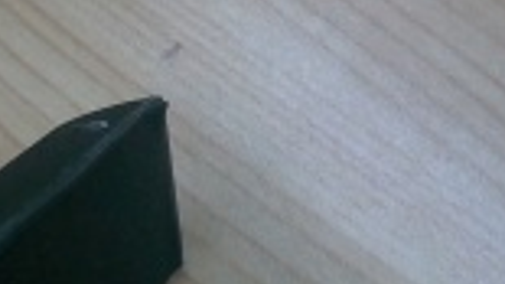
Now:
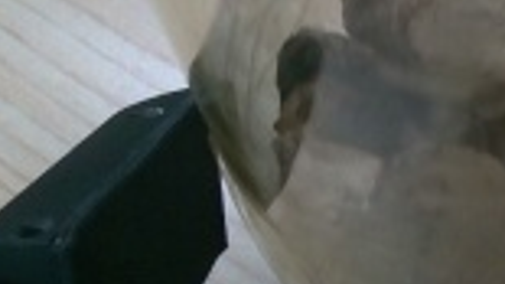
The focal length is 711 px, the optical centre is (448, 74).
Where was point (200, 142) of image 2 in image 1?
on the gripper
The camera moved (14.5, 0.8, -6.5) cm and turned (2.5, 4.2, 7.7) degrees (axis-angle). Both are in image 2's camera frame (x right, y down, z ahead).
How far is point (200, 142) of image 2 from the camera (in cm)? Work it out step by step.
Same point in image 1: it moves with the camera, so can't triangulate
Depth: about 9.1 cm
